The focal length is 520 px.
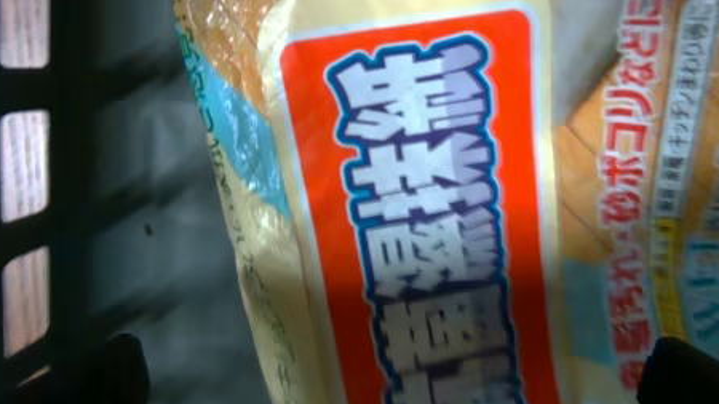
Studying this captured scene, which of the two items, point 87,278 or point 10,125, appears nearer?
point 10,125

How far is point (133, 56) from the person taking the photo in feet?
0.45

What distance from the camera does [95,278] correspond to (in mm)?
153

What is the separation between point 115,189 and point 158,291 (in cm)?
3.3

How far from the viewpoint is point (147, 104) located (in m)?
0.14

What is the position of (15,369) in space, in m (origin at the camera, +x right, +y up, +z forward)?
(-0.086, -0.042, 0.136)

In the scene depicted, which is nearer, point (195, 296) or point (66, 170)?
point (66, 170)

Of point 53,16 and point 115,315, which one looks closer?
point 53,16

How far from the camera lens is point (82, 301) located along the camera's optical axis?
0.497ft

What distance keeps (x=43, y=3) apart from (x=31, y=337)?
0.273 feet

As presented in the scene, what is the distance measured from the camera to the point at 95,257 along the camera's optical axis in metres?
0.15

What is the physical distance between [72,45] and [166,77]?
22 millimetres

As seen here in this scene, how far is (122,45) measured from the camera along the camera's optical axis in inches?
5.36

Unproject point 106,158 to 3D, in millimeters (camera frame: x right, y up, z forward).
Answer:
(-68, 12, 144)

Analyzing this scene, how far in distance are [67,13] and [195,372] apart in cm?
10.7

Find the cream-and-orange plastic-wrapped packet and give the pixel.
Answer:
[707, 106]

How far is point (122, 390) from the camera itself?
0.09 m

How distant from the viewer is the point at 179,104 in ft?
0.47
